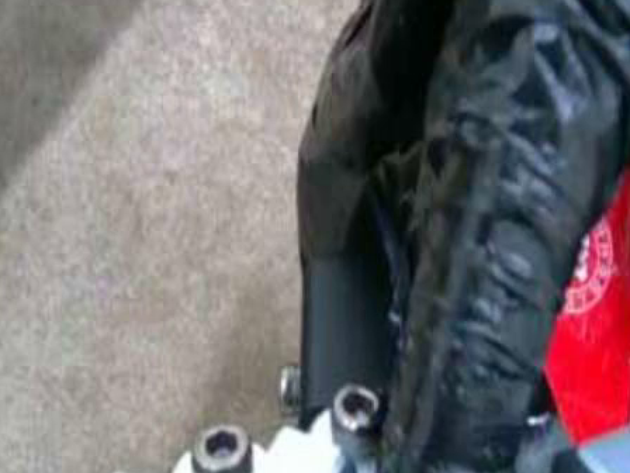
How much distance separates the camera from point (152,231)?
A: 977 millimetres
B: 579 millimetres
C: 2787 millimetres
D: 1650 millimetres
B
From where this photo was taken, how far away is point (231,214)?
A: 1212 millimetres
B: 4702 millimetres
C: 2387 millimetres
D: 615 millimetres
D
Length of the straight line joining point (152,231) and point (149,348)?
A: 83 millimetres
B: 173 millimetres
A
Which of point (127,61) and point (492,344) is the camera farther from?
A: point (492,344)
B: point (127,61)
B
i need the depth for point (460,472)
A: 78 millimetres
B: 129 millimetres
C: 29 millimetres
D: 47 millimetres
A
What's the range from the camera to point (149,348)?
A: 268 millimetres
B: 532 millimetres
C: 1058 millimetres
B
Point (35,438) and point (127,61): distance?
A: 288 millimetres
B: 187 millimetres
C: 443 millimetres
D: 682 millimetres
A
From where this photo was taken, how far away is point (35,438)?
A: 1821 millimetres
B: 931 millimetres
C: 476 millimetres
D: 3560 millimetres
C
